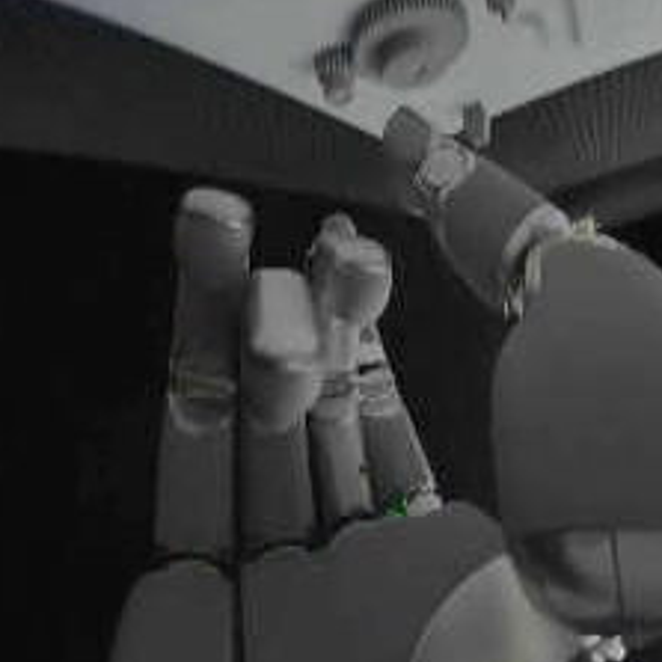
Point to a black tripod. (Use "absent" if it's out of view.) absent
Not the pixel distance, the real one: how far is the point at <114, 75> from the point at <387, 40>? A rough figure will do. 14 cm
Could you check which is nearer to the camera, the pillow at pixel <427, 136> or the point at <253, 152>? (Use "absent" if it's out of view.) absent
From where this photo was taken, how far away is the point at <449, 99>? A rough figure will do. 26 cm
